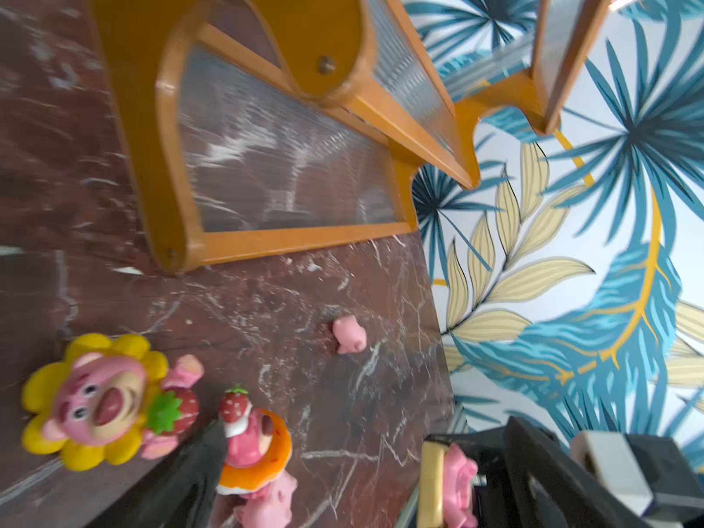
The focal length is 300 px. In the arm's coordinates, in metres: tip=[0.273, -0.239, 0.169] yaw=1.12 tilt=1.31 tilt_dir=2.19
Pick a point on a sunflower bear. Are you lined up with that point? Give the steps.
Sunflower bear: at (114, 405)
Where the gripper would land if it went straight down: (158, 438)
Offset right in the picture ≈ -0.021 m
Offset up in the picture ≈ 0.012 m
Picture right, in the arm's axes = (cos(yaw), sin(yaw)) = (cos(1.12), sin(1.12)) = (0.436, 0.900)
Picture up, in the arm's axes = (-sin(yaw), cos(yaw)) = (-0.900, 0.436)
Move = offset right * picture right + offset up * picture up = -0.021 * (0.436, 0.900) + 0.012 * (-0.900, 0.436) = (-0.020, -0.014) m
Target = tip + move = (0.273, -0.239) + (-0.020, -0.014) = (0.253, -0.253) m
Distance to move = sqrt((-0.020)^2 + (-0.014)^2) = 0.024 m
Lined up (within 0.02 m)? 0.024 >= 0.02, so no
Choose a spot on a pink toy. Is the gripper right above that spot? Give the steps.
Pink toy: at (351, 336)
Where the gripper would land if it went straight down: (158, 438)
Offset right in the picture ≈ 0.186 m
Offset up in the picture ≈ 0.101 m
Picture right, in the arm's axes = (cos(yaw), sin(yaw)) = (cos(1.12), sin(1.12)) = (0.436, 0.900)
Picture up, in the arm's axes = (-sin(yaw), cos(yaw)) = (-0.900, 0.436)
Move = offset right * picture right + offset up * picture up = 0.186 * (0.436, 0.900) + 0.101 * (-0.900, 0.436) = (-0.010, 0.211) m
Target = tip + move = (0.273, -0.239) + (-0.010, 0.211) = (0.263, -0.028) m
Distance to move = sqrt((-0.010)^2 + 0.211^2) = 0.211 m
Lined up (within 0.02 m)? 0.211 >= 0.02, so no
